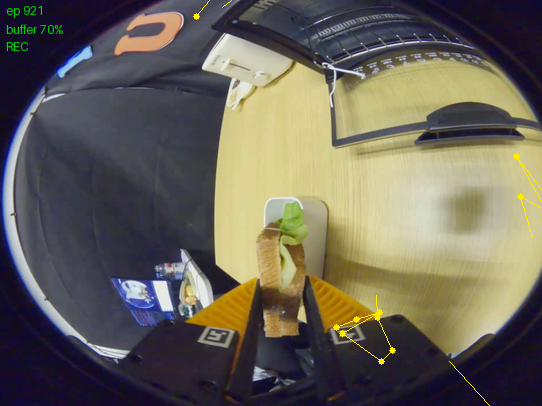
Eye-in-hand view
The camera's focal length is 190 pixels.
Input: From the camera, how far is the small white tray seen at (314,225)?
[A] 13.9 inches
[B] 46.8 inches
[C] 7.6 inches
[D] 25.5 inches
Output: C
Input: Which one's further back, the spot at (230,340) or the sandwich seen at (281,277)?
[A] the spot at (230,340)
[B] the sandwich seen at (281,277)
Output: B
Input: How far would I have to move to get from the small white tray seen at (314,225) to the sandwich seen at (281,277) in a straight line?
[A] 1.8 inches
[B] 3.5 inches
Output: B
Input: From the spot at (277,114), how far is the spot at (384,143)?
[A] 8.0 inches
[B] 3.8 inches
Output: A
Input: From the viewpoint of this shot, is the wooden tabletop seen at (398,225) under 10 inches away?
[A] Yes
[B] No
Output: A
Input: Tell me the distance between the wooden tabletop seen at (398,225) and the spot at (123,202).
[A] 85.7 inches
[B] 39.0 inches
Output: B
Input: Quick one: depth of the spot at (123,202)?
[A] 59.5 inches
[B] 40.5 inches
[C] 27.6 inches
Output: C
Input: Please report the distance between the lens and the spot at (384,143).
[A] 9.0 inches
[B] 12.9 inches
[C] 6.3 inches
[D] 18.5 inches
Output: C
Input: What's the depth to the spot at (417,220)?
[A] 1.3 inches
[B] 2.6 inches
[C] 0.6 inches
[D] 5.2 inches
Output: D
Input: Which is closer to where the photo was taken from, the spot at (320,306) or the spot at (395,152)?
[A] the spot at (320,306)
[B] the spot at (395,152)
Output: A
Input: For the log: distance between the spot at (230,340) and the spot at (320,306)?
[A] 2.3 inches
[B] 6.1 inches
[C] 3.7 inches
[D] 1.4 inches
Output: A
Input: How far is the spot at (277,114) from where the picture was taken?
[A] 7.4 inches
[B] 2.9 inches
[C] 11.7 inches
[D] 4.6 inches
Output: C
